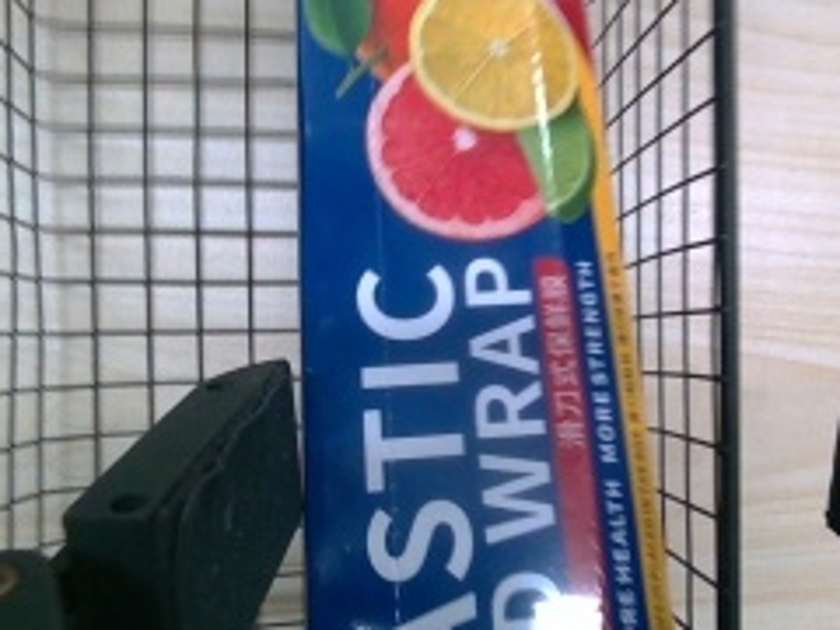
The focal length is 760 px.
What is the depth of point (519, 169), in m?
0.117
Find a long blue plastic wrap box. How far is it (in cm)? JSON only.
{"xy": [488, 372], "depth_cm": 10.8}
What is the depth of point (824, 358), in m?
0.231
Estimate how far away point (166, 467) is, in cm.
7.2
